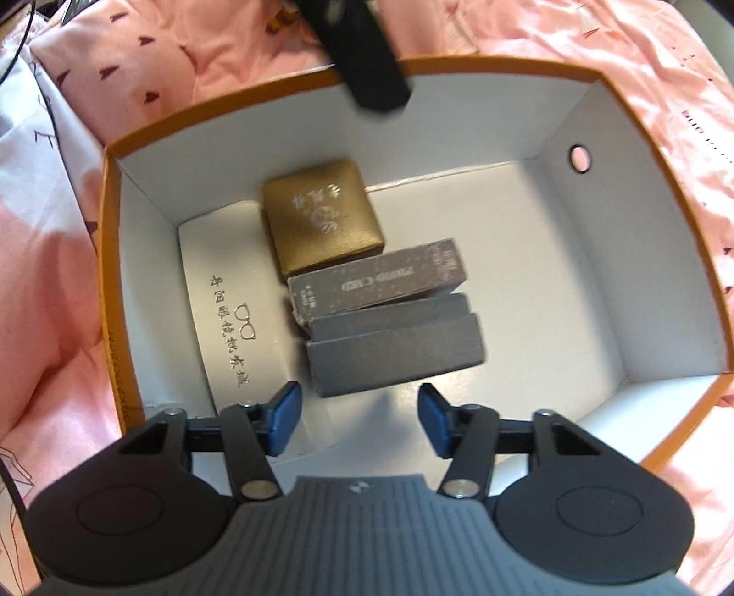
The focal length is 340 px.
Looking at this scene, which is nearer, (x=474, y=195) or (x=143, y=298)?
(x=143, y=298)

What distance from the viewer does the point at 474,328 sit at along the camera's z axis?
0.509 feet

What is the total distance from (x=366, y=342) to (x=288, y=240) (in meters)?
0.078

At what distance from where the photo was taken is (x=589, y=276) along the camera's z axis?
239 mm

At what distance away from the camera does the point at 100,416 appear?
6.05 inches

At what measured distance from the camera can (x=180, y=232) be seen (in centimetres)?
19.8

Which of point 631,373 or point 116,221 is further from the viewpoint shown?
point 631,373

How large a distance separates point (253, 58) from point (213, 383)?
268 millimetres

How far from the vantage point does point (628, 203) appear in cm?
17.8

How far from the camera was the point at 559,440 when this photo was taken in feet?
0.240

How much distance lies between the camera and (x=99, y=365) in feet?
0.562

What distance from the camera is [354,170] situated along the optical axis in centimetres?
19.7

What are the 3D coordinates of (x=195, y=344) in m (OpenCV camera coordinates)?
(-0.097, 0.021, 0.186)

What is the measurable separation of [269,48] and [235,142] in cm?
16.7

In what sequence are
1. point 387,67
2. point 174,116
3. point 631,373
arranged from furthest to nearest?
1. point 631,373
2. point 174,116
3. point 387,67

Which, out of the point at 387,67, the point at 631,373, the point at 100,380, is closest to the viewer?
the point at 387,67

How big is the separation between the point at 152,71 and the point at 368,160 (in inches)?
7.32

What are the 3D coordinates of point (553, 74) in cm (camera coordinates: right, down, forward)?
(12.0, -14.5, 15.0)

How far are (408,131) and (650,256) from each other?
186mm

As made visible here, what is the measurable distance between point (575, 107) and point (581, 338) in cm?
17.9

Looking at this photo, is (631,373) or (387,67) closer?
(387,67)

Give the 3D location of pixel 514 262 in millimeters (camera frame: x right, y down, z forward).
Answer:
(117, -36, 240)

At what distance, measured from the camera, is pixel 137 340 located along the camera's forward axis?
0.393 ft
